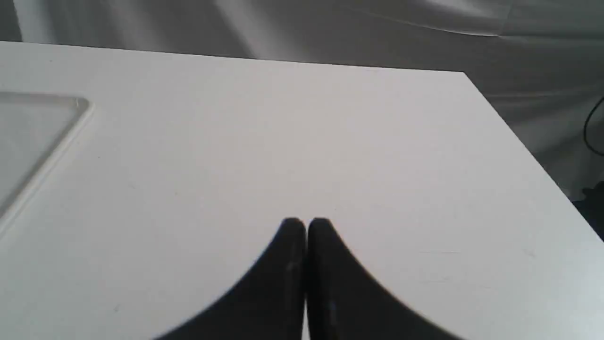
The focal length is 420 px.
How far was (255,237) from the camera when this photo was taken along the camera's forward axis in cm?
36.1

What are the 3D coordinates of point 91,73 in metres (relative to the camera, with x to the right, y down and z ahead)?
(-0.283, -0.116, 0.570)

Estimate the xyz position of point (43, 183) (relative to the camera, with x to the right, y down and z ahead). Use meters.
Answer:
(-0.232, 0.021, 0.381)

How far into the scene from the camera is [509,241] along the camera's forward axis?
0.402 meters

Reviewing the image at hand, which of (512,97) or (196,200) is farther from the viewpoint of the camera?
(512,97)

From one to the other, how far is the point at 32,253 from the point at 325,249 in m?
0.305

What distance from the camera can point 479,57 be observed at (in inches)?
48.49

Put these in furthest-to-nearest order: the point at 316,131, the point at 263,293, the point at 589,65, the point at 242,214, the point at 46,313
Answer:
1. the point at 589,65
2. the point at 316,131
3. the point at 242,214
4. the point at 46,313
5. the point at 263,293

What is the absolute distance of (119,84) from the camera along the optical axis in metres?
0.558

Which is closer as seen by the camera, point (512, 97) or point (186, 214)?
point (186, 214)

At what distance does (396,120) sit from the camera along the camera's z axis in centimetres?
58.0

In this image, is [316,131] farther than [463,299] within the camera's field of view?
Yes

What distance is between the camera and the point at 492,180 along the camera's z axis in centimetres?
48.8

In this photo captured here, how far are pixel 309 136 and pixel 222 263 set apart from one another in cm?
22.3

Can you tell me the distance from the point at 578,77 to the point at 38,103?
4.418 feet

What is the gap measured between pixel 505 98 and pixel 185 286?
124.2 cm

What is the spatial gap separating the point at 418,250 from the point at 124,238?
0.249 metres

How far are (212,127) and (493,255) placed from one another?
1.076ft

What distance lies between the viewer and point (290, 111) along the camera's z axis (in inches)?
22.10

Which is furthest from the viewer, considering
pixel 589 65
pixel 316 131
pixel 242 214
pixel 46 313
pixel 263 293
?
pixel 589 65

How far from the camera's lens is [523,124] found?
1335 millimetres

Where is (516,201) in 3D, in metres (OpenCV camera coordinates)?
(0.231, 0.045, 0.459)

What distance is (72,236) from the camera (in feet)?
1.101
